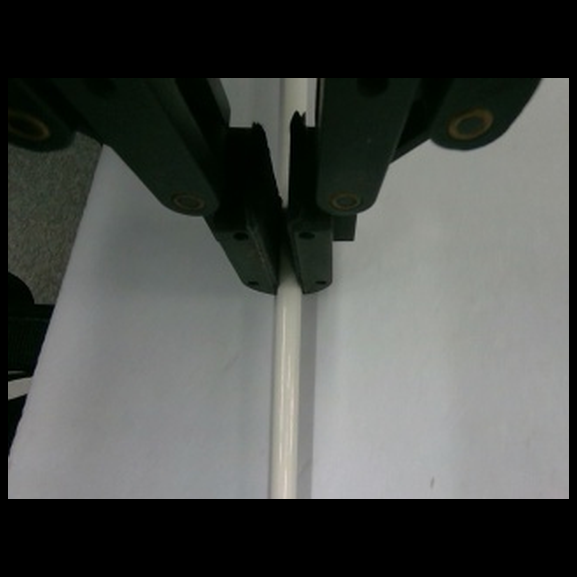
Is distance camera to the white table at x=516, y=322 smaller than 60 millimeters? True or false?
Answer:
false
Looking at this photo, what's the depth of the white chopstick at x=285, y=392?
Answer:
The white chopstick at x=285, y=392 sits about 95 millimeters away.
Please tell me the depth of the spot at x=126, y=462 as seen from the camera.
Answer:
I'd estimate 98 millimeters.
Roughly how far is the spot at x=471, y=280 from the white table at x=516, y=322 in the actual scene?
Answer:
The distance is about 16 millimeters.
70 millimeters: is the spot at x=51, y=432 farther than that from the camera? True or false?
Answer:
true
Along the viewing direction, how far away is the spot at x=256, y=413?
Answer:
Its depth is about 98 millimeters.
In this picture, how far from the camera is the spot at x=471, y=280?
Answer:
It's roughly 102 millimeters from the lens.
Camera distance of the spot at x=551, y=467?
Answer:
Maybe 84 millimeters.
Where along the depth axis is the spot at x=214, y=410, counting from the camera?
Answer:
Roughly 100 millimeters.
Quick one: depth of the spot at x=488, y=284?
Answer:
101 millimeters.
